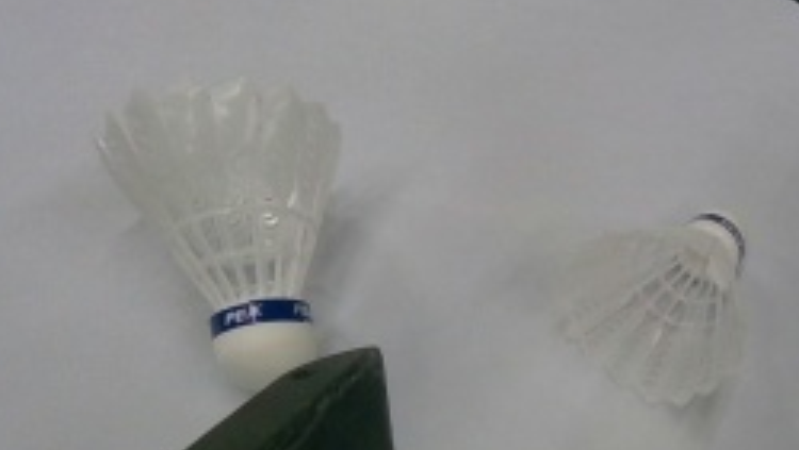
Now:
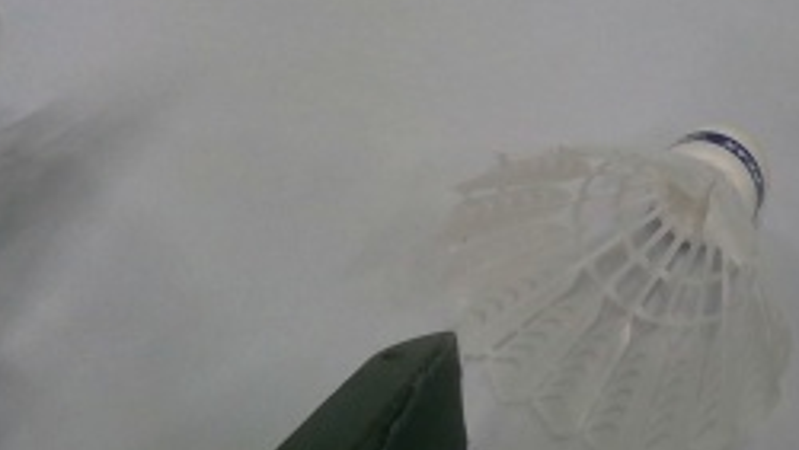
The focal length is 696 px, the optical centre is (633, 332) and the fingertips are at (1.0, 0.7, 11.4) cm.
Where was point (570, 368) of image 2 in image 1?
[627, 349]
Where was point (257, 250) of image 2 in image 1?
[453, 274]
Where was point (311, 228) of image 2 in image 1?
[481, 262]
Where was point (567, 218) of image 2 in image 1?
[628, 262]
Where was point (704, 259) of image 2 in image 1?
[707, 290]
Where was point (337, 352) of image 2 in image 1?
[498, 335]
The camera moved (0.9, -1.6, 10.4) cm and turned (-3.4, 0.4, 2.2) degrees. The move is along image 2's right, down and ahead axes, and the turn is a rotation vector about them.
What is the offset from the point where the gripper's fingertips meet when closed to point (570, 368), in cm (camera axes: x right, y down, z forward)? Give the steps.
Match in image 1: (627, 349)
Lens distortion: small
With the camera's turn undone = (627, 349) rotated by (3.4, -0.4, -2.2) degrees = (622, 308)
Shift in y = 308 − 368 = -60 px
Pixels from centre = 308 − 332 = -24 px
Depth = (focal length × move down − pixels from centre × move ahead) / shift = (696 × (-1.6) − (-24) × 10.4) / (-60) = (-1113.6 − (-249.6)) / (-60) = -864 / (-60) = 14.4 cm
Right of the camera = (x − centre x) × depth / focal length = (570 − 633) × 14.4 / 696 = -1.3 cm
Down from the camera = (y − centre y) × depth / focal length = (368 − 332) × 14.4 / 696 = 0.7 cm
Offset = (right, down, depth) − fingertips = (-1.3, 0.7, 14.4) − (1.0, 0.7, 11.4) = (-2.3, 0.0, 3.0) cm
If I closed now, would that point be between the fingertips? no
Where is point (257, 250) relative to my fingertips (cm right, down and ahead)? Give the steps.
Match in image 1: (453, 274)
Lens distortion: small
With the camera's turn undone = (453, 274) rotated by (3.4, -0.4, -2.2) degrees = (444, 239)
Shift in x = 444 − 257 = 187 px
Pixels from centre = 444 − 633 = -189 px
Depth = (focal length × move right − pixels from centre × move ahead) / shift = (696 × 0.9 − (-189) × 10.4) / 187 = (626.4 − (-1965.6)) / 187 = 2592 / 187 = 13.9 cm
Right of the camera = (x − centre x) × depth / focal length = (257 − 633) × 13.9 / 696 = -7.5 cm
Down from the camera = (y − centre y) × depth / focal length = (250 − 332) × 13.9 / 696 = -1.6 cm
Offset = (right, down, depth) − fingertips = (-7.5, -1.6, 13.9) − (1.0, 0.7, 11.4) = (-8.5, -2.3, 2.5) cm
If I closed now, would that point be between the fingertips? no
